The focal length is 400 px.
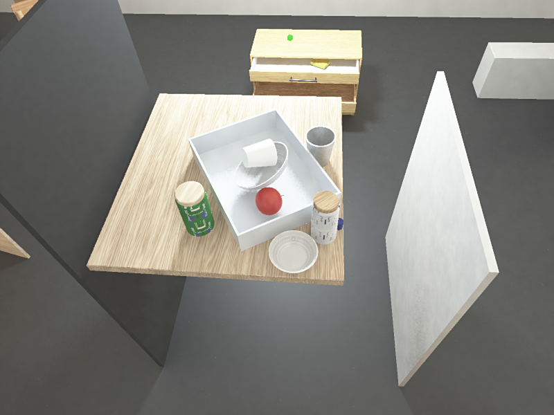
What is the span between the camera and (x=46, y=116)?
0.930 m

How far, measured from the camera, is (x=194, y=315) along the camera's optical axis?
6.273ft

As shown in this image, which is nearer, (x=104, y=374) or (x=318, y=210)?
(x=318, y=210)

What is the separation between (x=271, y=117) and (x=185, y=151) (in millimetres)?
298

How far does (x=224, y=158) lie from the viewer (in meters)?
1.262

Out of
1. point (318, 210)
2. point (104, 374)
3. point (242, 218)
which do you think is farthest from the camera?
point (104, 374)

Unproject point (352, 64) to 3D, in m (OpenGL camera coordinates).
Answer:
(0.474, 0.895, -2.493)

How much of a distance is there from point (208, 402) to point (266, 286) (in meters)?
0.582

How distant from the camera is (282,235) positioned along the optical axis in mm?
1045

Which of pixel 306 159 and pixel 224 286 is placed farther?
pixel 224 286

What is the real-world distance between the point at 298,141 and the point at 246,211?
0.885ft

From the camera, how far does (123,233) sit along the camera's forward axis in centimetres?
110.7

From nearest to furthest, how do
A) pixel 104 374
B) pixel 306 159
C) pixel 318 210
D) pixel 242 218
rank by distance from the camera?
pixel 318 210 → pixel 242 218 → pixel 306 159 → pixel 104 374

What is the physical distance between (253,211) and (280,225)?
117 millimetres

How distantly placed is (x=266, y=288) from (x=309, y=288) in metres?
0.213

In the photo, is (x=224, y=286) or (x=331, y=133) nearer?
(x=331, y=133)

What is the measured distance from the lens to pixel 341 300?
1.923 m

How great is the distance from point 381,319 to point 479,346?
43.1 centimetres

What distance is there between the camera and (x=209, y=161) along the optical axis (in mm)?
1257

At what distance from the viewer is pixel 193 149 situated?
1.192 meters

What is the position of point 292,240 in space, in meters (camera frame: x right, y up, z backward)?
(0.041, -0.087, -1.054)

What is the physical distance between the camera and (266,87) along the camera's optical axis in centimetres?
266.9

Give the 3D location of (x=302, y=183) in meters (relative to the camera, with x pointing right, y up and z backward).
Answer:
(0.077, 0.071, -1.184)
